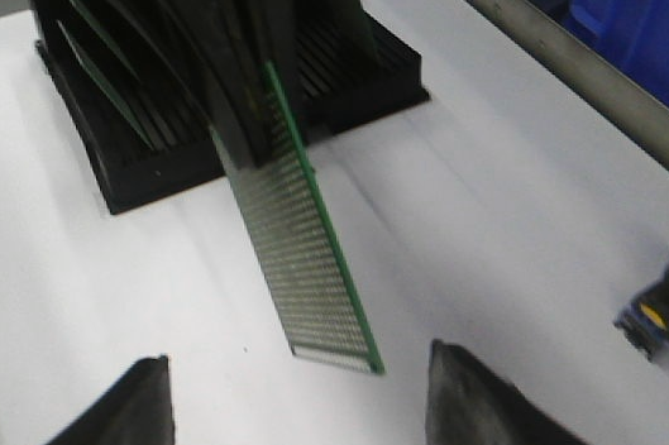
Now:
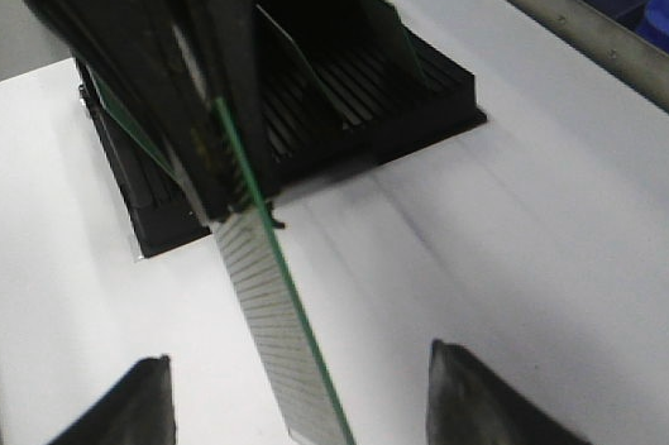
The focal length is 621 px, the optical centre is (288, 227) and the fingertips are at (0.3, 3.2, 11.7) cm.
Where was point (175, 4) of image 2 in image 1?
out of view
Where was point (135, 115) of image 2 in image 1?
[180, 73]
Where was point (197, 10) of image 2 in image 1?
out of view
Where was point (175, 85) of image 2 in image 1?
[233, 49]
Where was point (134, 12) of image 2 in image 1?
out of view
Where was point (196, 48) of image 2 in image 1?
[248, 19]
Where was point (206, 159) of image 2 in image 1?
[255, 112]
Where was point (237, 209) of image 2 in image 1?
[274, 157]
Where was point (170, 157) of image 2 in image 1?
[215, 109]
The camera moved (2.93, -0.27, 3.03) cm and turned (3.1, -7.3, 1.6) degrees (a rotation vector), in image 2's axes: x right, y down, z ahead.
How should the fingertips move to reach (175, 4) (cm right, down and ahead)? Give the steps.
In image 1: out of view, so can't triangulate
Depth by eye ≈ 12.9 cm
Right of the camera = (x − centre x) × depth ÷ focal length = (175 − 288) × 12.9 ÷ 621 = -2.3 cm
Down from the camera = (y − centre y) × depth ÷ focal length = (4 − 227) × 12.9 ÷ 621 = -4.6 cm
Offset = (right, down, depth) − fingertips = (-2.3, -4.6, 12.9) − (0.3, 3.2, 11.7) = (-2.6, -7.8, 1.2) cm
Is that point where the fingertips would close? no
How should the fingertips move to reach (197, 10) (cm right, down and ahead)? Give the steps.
In image 1: out of view, so can't triangulate
Depth by eye ≈ 12.4 cm
Right of the camera = (x − centre x) × depth ÷ focal length = (197 − 288) × 12.4 ÷ 621 = -1.8 cm
Down from the camera = (y − centre y) × depth ÷ focal length = (10 − 227) × 12.4 ÷ 621 = -4.3 cm
Offset = (right, down, depth) − fingertips = (-1.8, -4.3, 12.4) − (0.3, 3.2, 11.7) = (-2.1, -7.5, 0.7) cm
Is that point where the fingertips would close? no
